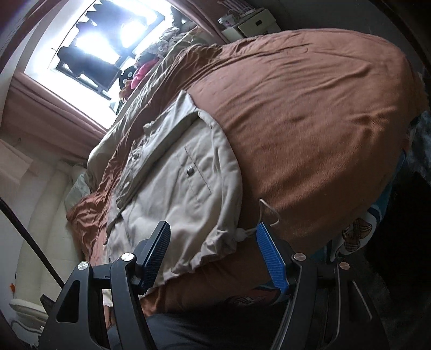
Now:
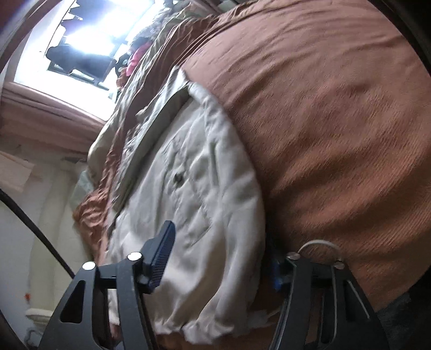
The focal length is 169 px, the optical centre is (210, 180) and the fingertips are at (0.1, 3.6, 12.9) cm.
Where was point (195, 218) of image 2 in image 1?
[202, 191]
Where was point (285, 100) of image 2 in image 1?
[257, 127]
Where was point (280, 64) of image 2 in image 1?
[259, 104]
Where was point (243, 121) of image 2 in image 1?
[233, 138]
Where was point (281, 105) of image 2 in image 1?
[255, 129]
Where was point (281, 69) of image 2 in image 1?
[259, 107]
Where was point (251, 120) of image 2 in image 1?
[238, 137]
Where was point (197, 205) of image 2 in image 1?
[205, 186]
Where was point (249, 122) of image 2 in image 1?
[236, 138]
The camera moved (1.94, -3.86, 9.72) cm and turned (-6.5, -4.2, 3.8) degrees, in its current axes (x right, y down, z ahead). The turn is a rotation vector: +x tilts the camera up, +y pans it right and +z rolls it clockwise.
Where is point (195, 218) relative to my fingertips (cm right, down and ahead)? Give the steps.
In image 1: (202, 191)
Lens distortion: small
Without the rotation = (202, 191) rotated by (6.5, 4.2, -3.8) degrees = (215, 172)
Shift in y = 172 - 218 = -46 px
Pixels from centre = 172 - 180 = -8 px
Depth = (focal length × move down - pixels from centre × move ahead) / shift = (169 × (-3.86) - (-8) × 9.72) / (-46) = (-652.34 - (-77.76)) / (-46) = -574.58 / (-46) = 12.5 cm
Right of the camera = (x - centre x) × depth / focal length = (195 - 210) × 12.5 / 169 = -1.1 cm
Down from the camera = (y - centre y) × depth / focal length = (218 - 180) × 12.5 / 169 = 2.8 cm
Offset = (right, down, depth) - fingertips = (-1.1, 2.8, 12.5) - (0.1, 3.6, 12.9) = (-1.2, -0.8, -0.4) cm
If I closed now, would that point be between the fingertips? yes
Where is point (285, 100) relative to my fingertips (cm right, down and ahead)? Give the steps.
In image 1: (257, 127)
Lens distortion: too large to triangulate
Depth by eye ≈ 11.0 cm
Right of the camera ≈ 5.7 cm
Down from the camera ≈ -6.1 cm
Offset = (right, down, depth) - fingertips = (5.7, -6.1, 11.0) - (0.1, 3.6, 12.9) = (5.6, -9.7, -1.9) cm
If I closed now, would that point be between the fingertips? no
